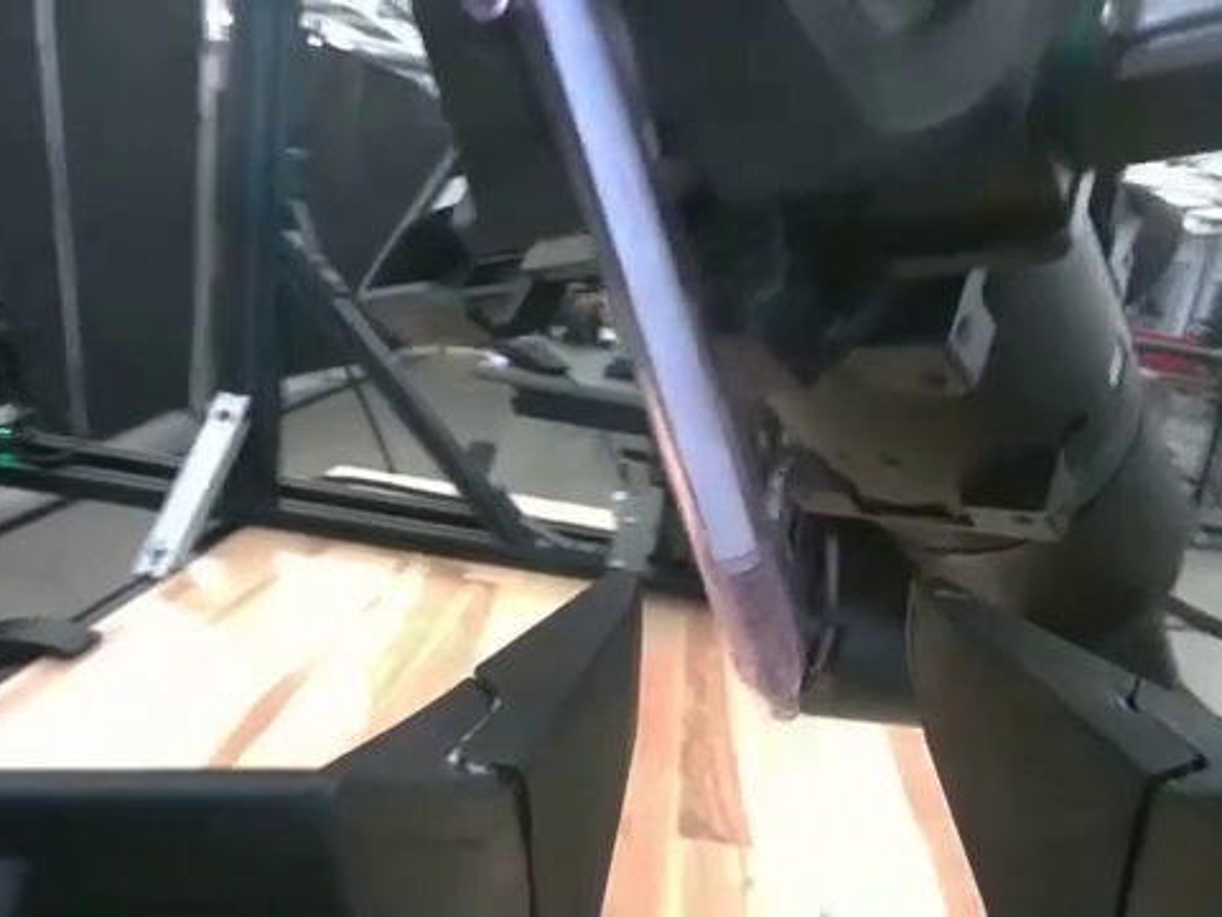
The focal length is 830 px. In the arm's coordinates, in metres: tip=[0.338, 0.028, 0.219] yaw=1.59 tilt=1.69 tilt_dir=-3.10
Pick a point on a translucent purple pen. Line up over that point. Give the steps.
Translucent purple pen: at (658, 357)
Going straight down, the gripper lands at: (780, 605)
Offset right in the image ≈ -0.022 m
Offset up in the image ≈ -0.012 m, after correcting for the viewing angle (in raw pixels, the point is above the landing spot)
Image right, in the arm's axes = (cos(yaw), sin(yaw)) = (cos(1.59), sin(1.59)) = (-0.019, 1.000)
Image up, in the arm's axes = (-sin(yaw), cos(yaw)) = (-1.000, -0.019)
Move = offset right · image right + offset up · image up = -0.022 · (-0.019, 1.000) + (-0.012) · (-1.000, -0.019) = (0.012, -0.022) m
Goal = tip + move = (0.338, 0.028) + (0.012, -0.022) = (0.350, 0.006) m
Distance to move = √(0.012² + (-0.022)²) = 0.025 m
Already lined up (within 0.02 m)? 0.025 ≥ 0.02, so no
